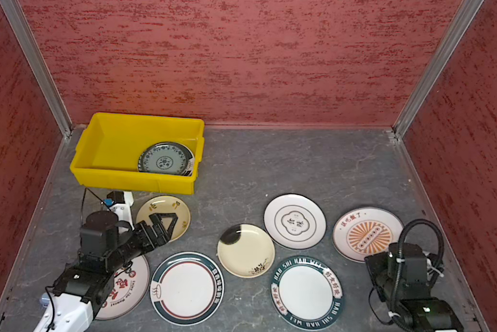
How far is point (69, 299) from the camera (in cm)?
55.5
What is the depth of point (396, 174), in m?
1.136
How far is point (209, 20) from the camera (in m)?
0.965
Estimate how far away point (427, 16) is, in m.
0.974
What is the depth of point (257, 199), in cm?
106.3
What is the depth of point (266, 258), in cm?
92.3
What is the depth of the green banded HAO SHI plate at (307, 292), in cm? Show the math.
Actual size: about 17.9 cm
Opposite edges: (307, 255), (307, 329)
Size in pixels = 329 - 255 = 74 px
Focal length: about 350 px
Distance = focal length * actual size / size in pixels = 350 * 17.9 / 74 = 84.7 cm
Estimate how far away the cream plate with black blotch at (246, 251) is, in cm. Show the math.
Actual size: about 14.4 cm
Opposite edges: (246, 224), (246, 278)
Size in pixels = 278 - 224 = 54 px
Distance = focal length * actual size / size in pixels = 350 * 14.4 / 54 = 93.3 cm
